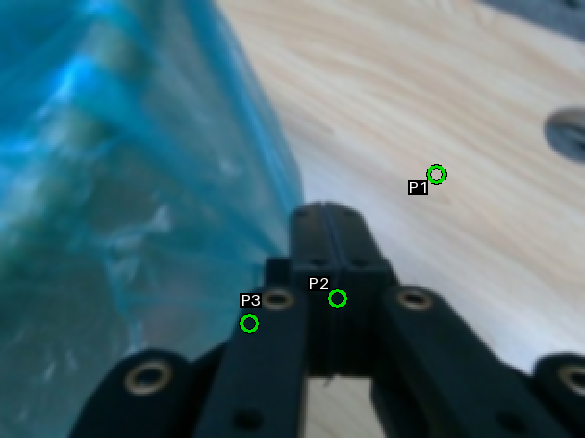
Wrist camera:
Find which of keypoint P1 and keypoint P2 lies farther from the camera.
Between keypoint P1 and keypoint P2, the one lying at greater depth is keypoint P1.
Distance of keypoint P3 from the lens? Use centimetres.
As far as I can tell, keypoint P3 is 6.7 cm from the camera.
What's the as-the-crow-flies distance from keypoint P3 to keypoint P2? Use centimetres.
The estimated distance from keypoint P2 to keypoint P3 is 2.2 cm.
